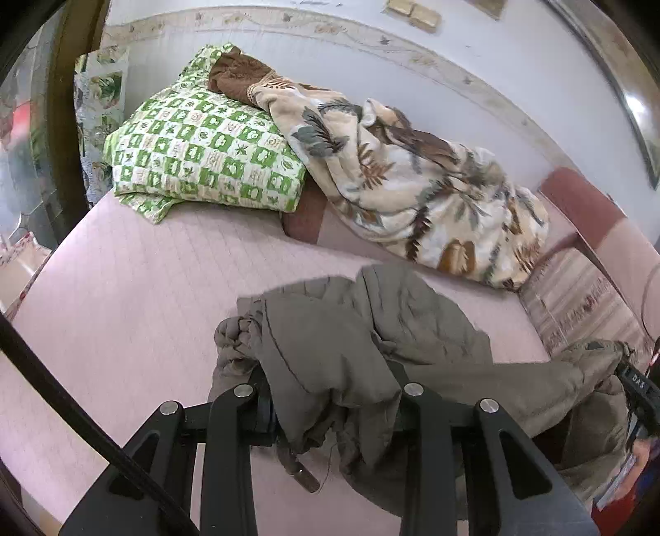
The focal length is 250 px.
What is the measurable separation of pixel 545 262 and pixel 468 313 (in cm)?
46.6

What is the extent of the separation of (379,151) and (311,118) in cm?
19.9

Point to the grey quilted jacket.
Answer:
(354, 330)

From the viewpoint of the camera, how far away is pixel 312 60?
0.552 m

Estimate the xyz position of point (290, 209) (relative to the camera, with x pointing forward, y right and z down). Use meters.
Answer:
(0.509, -0.079, -0.138)

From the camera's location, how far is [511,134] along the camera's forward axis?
661 mm

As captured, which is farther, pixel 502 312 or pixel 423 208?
pixel 502 312

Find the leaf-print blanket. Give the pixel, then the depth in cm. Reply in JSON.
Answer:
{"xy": [412, 177], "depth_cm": 59.4}

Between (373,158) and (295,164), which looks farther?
(373,158)

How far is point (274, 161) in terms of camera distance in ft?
1.467

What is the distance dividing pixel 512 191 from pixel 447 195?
0.404 metres

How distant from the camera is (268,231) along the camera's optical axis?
0.595 meters

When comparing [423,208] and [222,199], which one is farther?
[423,208]

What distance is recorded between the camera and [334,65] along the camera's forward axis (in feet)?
1.846

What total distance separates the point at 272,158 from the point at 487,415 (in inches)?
19.55

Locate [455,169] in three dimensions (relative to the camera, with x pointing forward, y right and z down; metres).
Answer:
(0.621, 0.366, -0.307)

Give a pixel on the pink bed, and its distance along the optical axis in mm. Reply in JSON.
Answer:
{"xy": [123, 297], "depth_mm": 346}

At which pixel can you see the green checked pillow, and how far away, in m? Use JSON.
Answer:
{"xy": [202, 152], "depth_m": 0.421}

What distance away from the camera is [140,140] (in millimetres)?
400

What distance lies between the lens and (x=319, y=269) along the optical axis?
57.0 cm

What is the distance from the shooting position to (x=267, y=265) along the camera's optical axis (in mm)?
522
